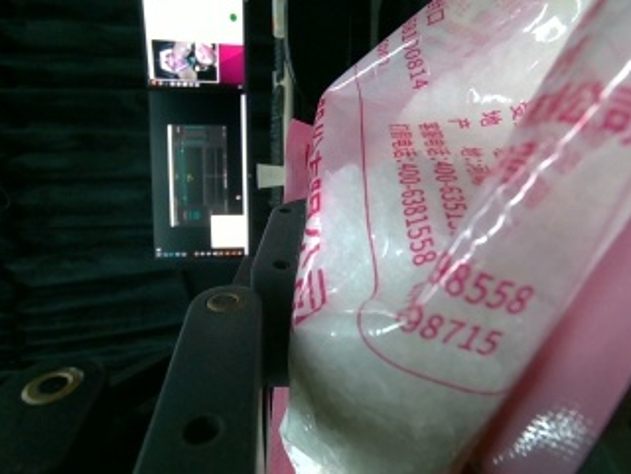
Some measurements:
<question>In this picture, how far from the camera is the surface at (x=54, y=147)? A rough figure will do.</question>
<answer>2.2 m.</answer>
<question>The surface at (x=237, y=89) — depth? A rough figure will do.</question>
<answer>2.0 m.</answer>
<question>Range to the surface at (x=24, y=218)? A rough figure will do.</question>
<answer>2.3 m.</answer>
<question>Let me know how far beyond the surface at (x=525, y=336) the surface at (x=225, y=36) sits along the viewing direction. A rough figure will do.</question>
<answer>1.9 m.</answer>
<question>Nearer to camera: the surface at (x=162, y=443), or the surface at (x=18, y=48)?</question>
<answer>The surface at (x=162, y=443).</answer>
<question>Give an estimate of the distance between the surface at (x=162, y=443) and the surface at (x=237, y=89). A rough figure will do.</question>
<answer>2.1 m.</answer>
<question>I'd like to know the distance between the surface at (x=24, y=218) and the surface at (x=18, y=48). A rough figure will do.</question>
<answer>0.8 m.</answer>
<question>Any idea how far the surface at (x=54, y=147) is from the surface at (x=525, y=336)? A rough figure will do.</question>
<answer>2.6 m.</answer>
